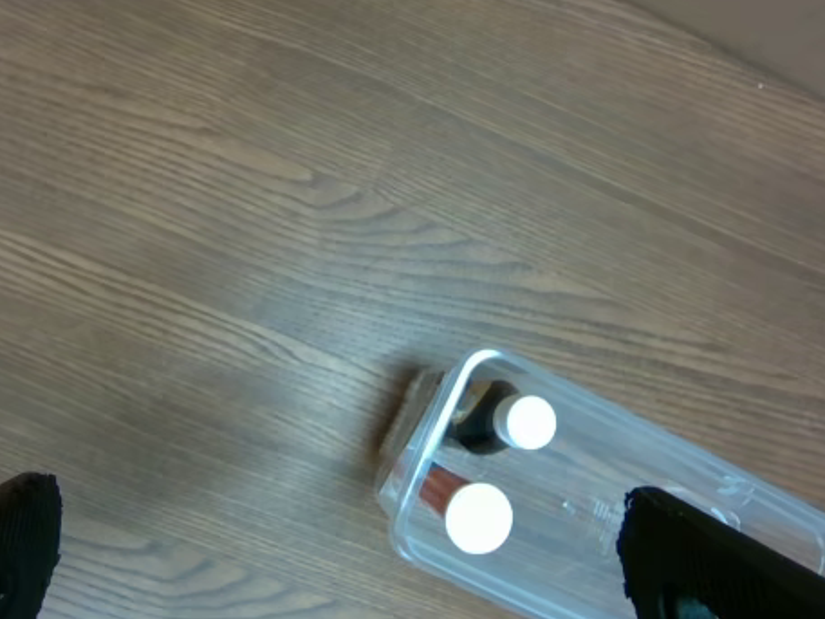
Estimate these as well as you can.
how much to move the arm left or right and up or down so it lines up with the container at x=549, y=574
15.9 centimetres to the right, 30.8 centimetres down
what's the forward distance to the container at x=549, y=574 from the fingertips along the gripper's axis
23.3 centimetres
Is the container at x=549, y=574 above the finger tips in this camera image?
no
